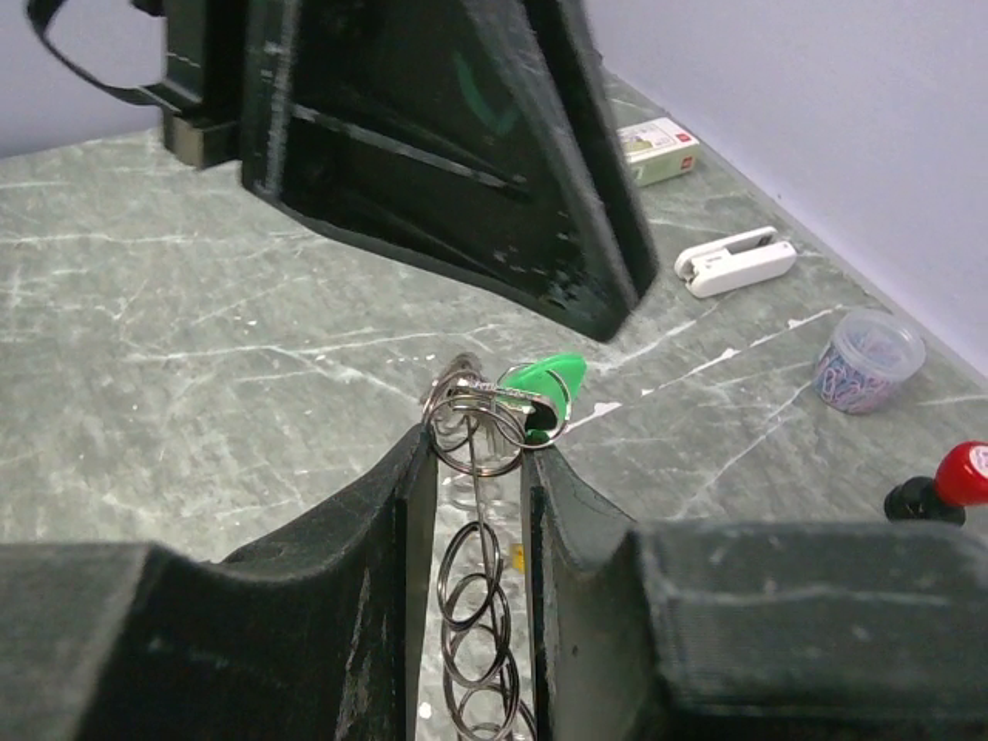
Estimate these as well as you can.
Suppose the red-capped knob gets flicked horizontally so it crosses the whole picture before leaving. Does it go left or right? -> left
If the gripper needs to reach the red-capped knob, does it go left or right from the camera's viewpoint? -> right
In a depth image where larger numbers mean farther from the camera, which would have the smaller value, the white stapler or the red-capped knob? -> the red-capped knob
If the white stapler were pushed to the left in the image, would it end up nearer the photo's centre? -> yes
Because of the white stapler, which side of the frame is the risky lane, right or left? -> right
